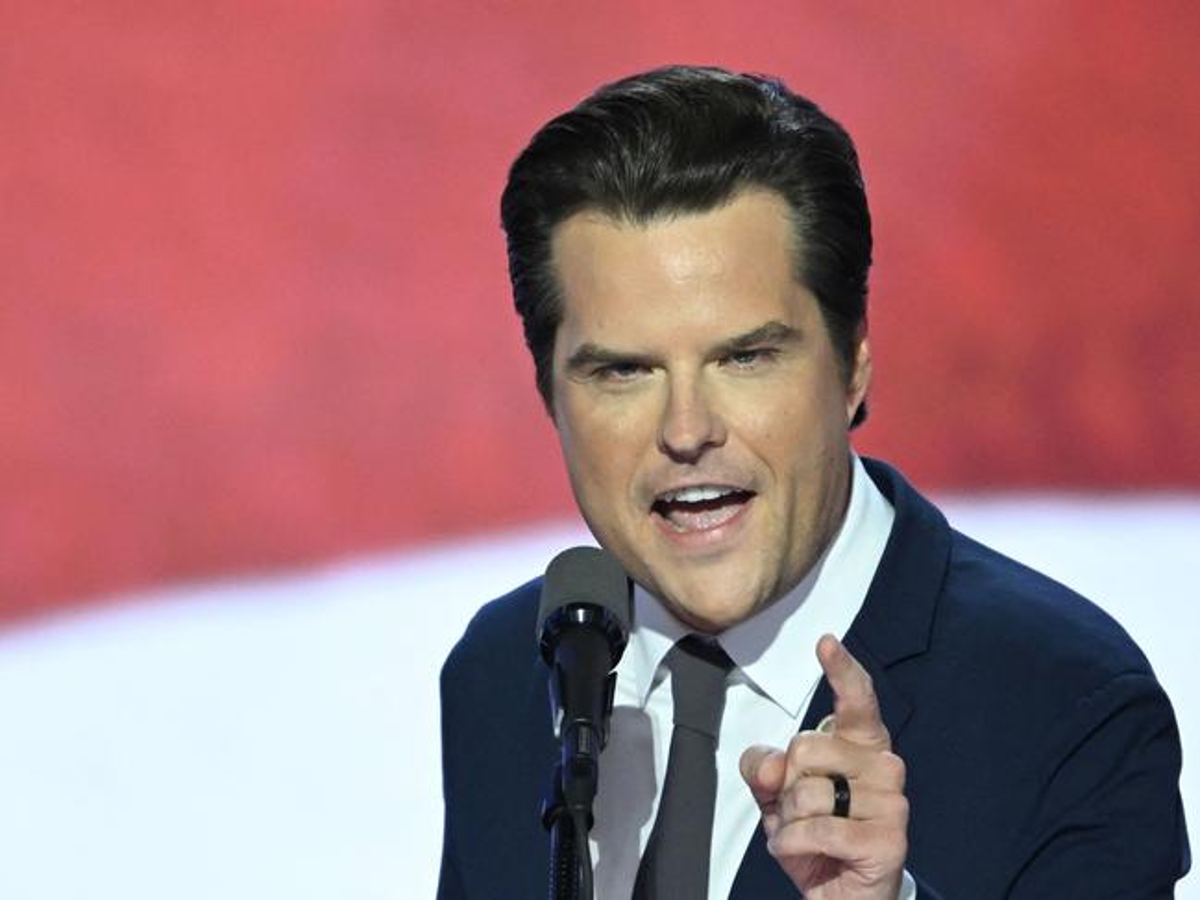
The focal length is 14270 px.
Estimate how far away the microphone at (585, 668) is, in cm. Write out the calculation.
Edge pixels: (589, 546), (575, 811)
Actual size across the line of sight: about 11.1 cm
Apparent size = sqrt((589 - 575)^2 + (811 - 546)^2) = 265 px
Distance from the camera = focal length * actual size / apparent size = 14270 * 11.1 / 265 = 597.7 cm
